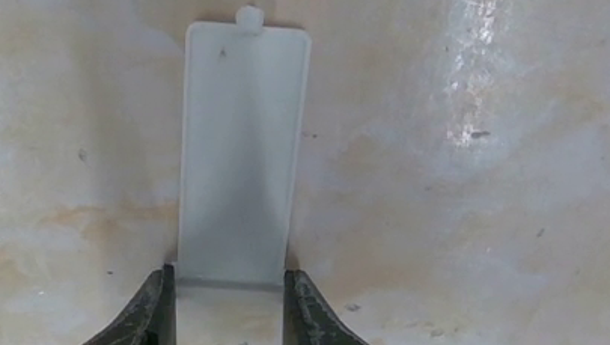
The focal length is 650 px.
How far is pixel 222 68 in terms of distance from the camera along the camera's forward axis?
0.421 feet

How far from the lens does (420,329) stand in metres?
0.16

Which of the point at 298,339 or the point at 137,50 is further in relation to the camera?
the point at 137,50

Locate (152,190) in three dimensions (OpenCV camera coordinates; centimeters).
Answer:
(-3.3, 0.4, 13.8)

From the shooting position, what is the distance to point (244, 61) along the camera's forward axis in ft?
0.42

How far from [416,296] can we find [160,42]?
0.08 meters

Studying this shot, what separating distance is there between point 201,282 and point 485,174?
0.221 feet

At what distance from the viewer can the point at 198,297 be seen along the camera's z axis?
150mm

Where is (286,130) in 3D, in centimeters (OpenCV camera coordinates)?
(-0.4, -0.9, 13.5)

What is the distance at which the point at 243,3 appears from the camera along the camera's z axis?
12.4 cm

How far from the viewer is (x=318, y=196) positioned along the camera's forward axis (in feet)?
0.46

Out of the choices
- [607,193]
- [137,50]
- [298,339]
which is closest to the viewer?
[298,339]

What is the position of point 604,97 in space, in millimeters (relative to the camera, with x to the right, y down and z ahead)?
(60, -15, 137)

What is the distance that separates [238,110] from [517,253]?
7.1cm

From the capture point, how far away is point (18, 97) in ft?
0.42

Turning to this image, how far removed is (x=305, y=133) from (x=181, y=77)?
0.03m

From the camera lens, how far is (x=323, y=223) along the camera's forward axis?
144mm

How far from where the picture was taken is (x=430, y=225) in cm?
14.6

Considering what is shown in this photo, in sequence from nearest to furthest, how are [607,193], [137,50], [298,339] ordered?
1. [298,339]
2. [137,50]
3. [607,193]

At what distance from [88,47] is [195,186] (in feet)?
0.12

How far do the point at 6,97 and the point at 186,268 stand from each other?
0.05 metres

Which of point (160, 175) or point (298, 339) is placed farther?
point (160, 175)

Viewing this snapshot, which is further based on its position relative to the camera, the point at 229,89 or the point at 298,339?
the point at 229,89
